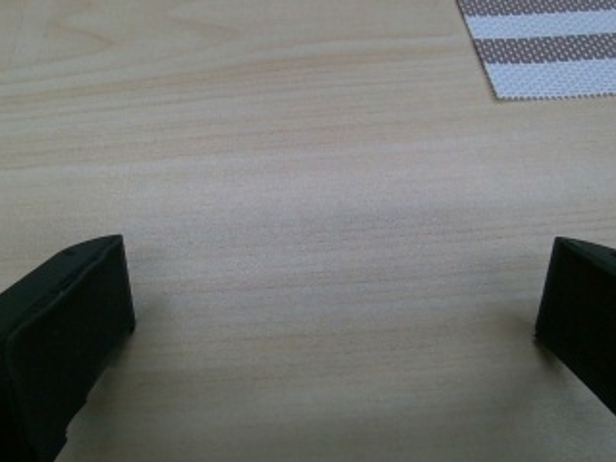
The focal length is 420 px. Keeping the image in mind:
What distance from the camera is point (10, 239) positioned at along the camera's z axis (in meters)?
0.105

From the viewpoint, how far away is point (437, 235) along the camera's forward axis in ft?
0.351

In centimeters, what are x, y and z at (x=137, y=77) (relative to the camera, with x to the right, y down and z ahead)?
(-5.4, -4.9, 13.1)

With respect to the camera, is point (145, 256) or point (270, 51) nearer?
point (145, 256)

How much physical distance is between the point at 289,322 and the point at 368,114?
66 millimetres

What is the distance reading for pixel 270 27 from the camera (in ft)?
0.464

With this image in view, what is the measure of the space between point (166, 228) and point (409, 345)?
6.6 centimetres

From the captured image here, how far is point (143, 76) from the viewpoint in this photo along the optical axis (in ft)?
0.430

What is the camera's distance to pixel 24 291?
61 mm

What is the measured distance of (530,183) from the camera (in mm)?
115

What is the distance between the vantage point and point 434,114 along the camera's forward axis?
0.410ft

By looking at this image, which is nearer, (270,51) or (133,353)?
(133,353)

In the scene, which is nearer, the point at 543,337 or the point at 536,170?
the point at 543,337

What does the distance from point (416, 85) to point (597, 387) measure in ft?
0.307

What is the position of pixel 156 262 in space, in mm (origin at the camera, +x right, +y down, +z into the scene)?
(-38, 8, 103)

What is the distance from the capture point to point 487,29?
0.142 m

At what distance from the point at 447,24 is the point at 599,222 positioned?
0.266ft
